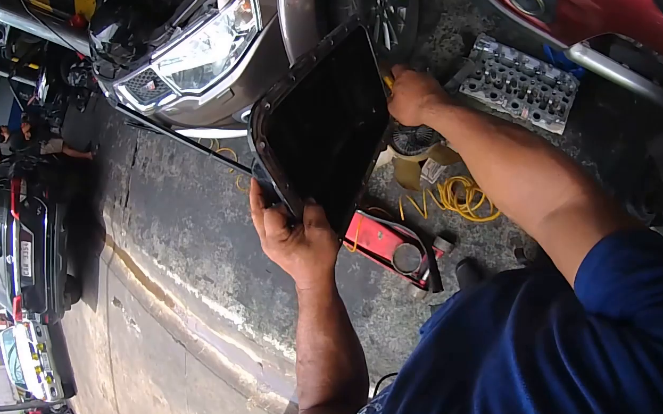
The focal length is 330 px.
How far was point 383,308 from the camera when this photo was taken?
149.9 cm

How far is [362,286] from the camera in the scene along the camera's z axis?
1540 mm

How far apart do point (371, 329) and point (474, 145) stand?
1344mm

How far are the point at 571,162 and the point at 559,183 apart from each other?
0.092ft

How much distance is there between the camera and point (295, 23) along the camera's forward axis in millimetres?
855

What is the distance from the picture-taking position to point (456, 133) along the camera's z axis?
1.231 ft

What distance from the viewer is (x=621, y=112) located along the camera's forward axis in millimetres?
982

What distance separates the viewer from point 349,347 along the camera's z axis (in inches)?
15.94

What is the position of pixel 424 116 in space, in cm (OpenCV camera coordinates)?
(12.3, -12.2, 41.7)

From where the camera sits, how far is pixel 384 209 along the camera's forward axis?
1469mm

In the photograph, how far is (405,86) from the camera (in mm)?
432

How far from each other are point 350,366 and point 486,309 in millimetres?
190

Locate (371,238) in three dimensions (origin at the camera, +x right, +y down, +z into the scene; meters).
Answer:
(0.168, 0.135, 1.390)

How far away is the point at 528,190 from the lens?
281 millimetres

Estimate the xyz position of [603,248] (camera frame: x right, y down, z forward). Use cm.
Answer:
(20.3, 3.3, 18.3)
